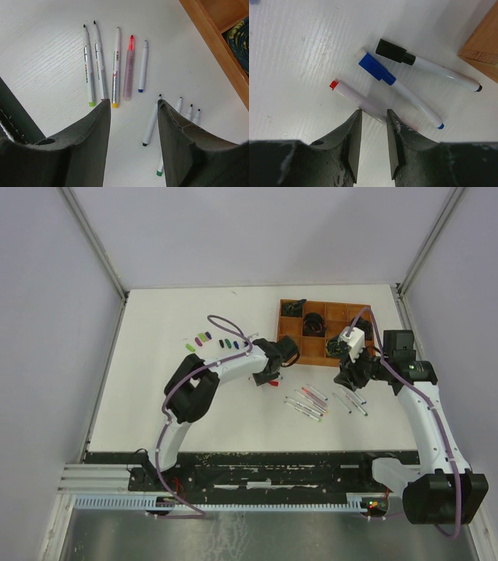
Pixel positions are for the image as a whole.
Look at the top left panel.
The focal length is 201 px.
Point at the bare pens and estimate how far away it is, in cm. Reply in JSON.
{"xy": [116, 67], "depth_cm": 31.9}
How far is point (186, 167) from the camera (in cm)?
6.6
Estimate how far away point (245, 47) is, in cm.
28.6
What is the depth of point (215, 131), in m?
0.322
